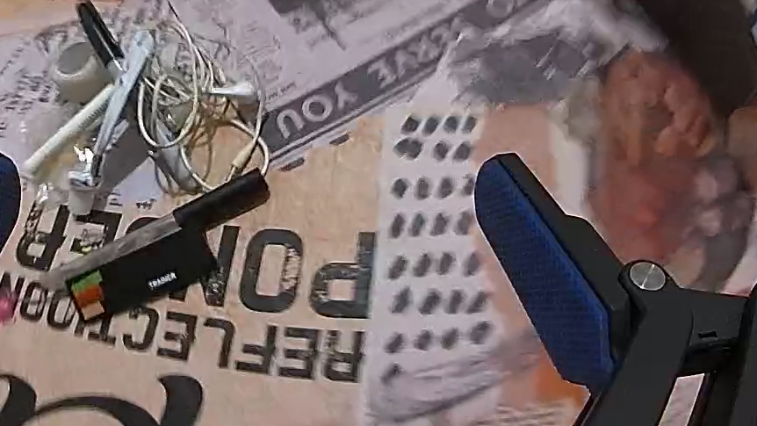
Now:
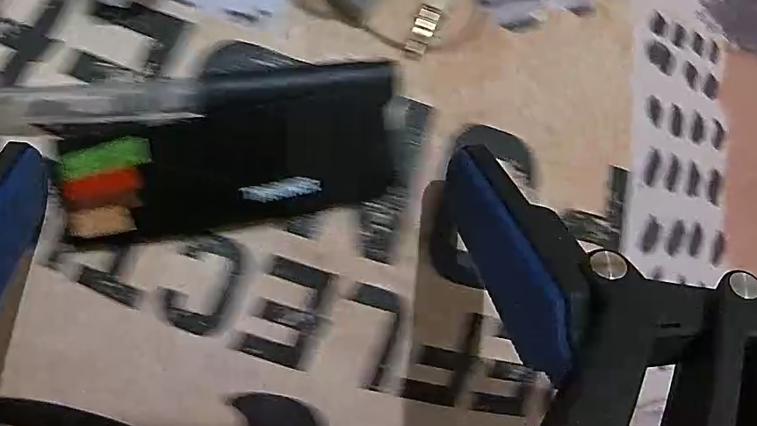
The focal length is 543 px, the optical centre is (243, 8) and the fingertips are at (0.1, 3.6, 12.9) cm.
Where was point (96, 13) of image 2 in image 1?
[77, 219]
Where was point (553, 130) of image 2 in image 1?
[315, 221]
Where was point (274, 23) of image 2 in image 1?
[157, 204]
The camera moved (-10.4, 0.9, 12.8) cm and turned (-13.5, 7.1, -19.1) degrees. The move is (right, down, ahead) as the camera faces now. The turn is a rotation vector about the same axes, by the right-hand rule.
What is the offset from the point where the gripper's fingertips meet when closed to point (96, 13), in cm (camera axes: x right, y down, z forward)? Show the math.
In image 1: (77, 219)
Lens distortion: too large to triangulate
Estimated depth ≈ 13.8 cm
Right of the camera = (x - centre x) · depth / focal length = (96 - 243) · 13.8 / 543 = -3.7 cm
Down from the camera = (y - centre y) · depth / focal length = (13 - 8) · 13.8 / 543 = 0.1 cm
From the fingertips = (right, down, depth) - fingertips = (-3.7, 0.1, 13.8) - (0.1, 3.6, 12.9) = (-3.8, -3.5, 0.9) cm
Between the fingers? no
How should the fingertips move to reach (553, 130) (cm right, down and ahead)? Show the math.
In image 1: (315, 221)
Lens distortion: too large to triangulate
Estimated depth ≈ 12.5 cm
Right of the camera ≈ 8.3 cm
Down from the camera ≈ 3.2 cm
From the fingertips = (right, down, depth) - fingertips = (8.3, 3.2, 12.5) - (0.1, 3.6, 12.9) = (8.2, -0.4, -0.4) cm
Between the fingers? no
